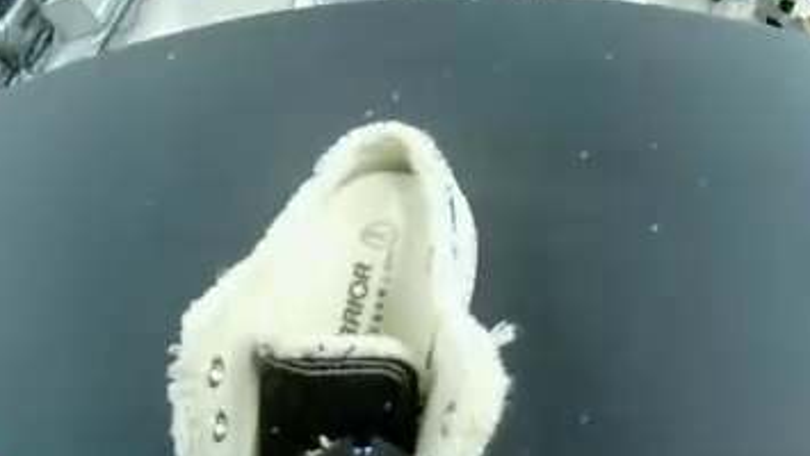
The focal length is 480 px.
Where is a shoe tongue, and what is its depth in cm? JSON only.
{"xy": [343, 386], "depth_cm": 14.8}
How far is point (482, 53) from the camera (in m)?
0.260
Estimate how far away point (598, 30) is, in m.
0.250
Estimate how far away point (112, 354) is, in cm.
25.2
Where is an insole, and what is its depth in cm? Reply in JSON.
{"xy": [354, 277], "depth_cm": 20.6}
